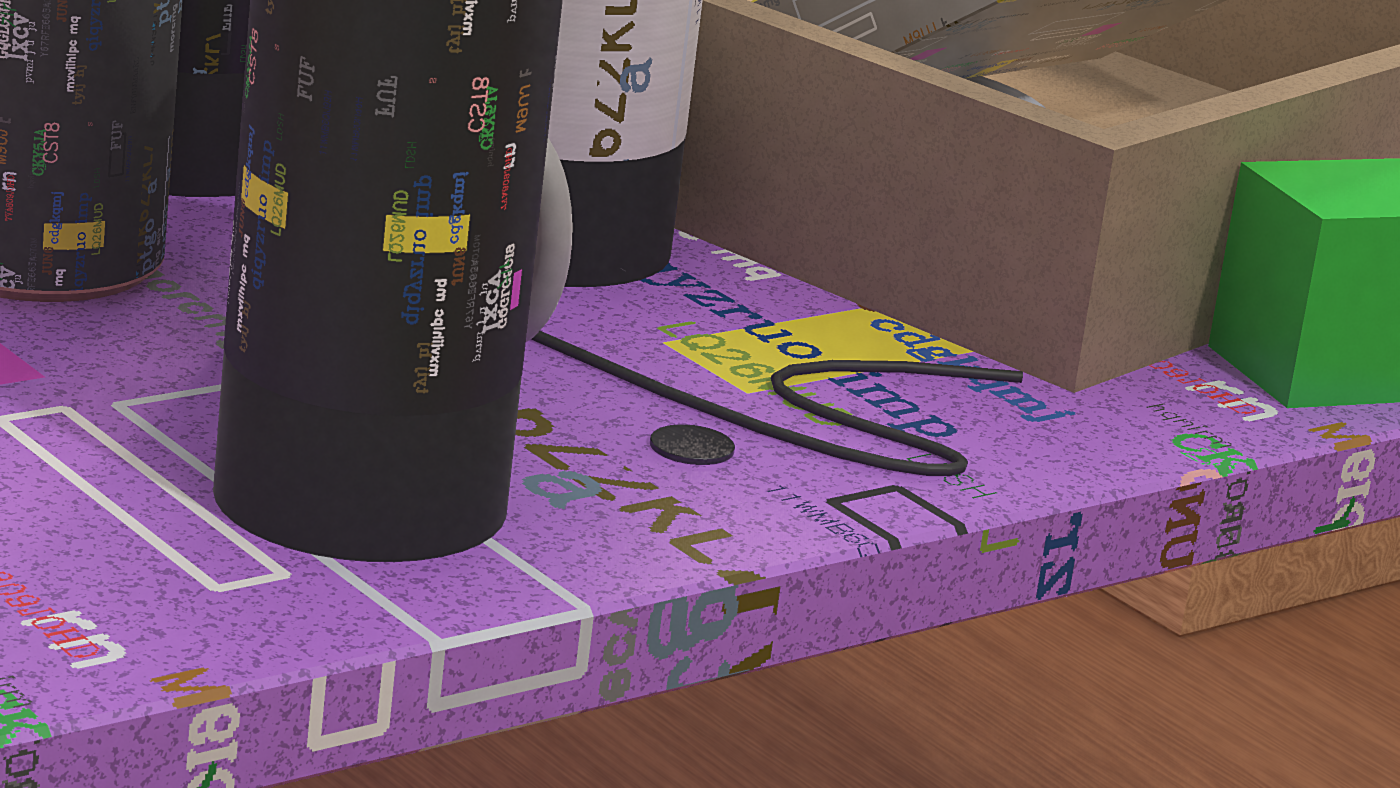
In the actual world, pixel column 900, row 86 is how far from the coin at column 692, row 444?
1) 7.1 cm
2) 15.2 cm
3) 1.6 cm
4) 3.3 cm
Answer: 2)
Can you tell how far pixel column 545, row 61 is from the camera?
1) 589.9 cm
2) 95.4 cm
3) 321.4 cm
4) 175.2 cm
Answer: 2)
What's the depth to the coin at column 692, row 444?
1) 68.4 cm
2) 106.7 cm
3) 43.8 cm
Answer: 2)
